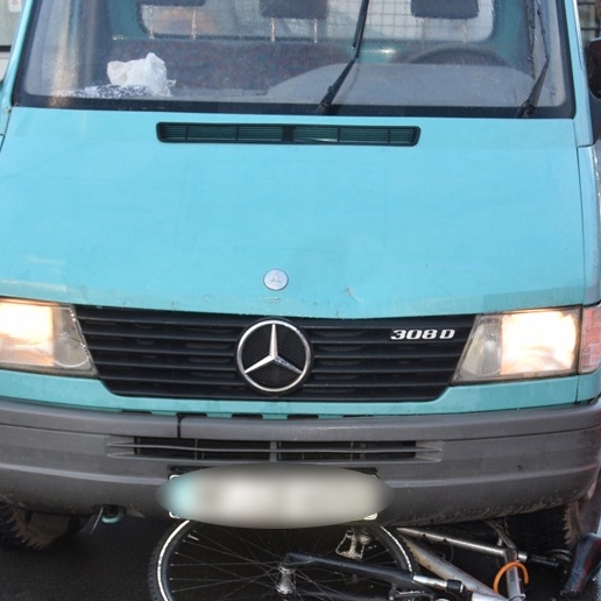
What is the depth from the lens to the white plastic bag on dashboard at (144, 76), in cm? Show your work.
Edge pixels: (106, 69), (173, 82)
Physical span parallel to the image plane: about 23.0 cm
Apparent span = sqrt((173 - 106)^2 + (82 - 69)^2) = 68 px
Focal length: about 1430 px
Distance from the camera = focal length * physical span / apparent span = 1430 * 23.0 / 68 = 483.7 cm
